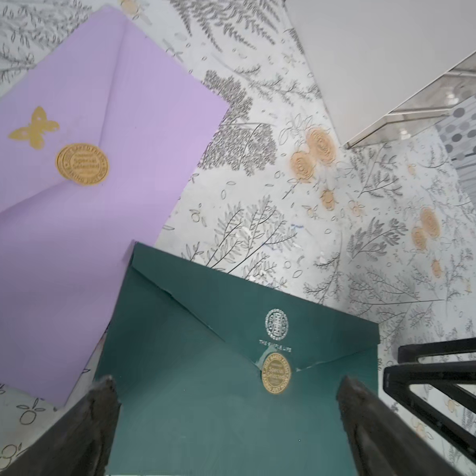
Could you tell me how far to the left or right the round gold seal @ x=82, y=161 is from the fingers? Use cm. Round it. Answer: Left 9 cm
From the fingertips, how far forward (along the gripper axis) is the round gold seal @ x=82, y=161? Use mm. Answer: Roughly 102 mm
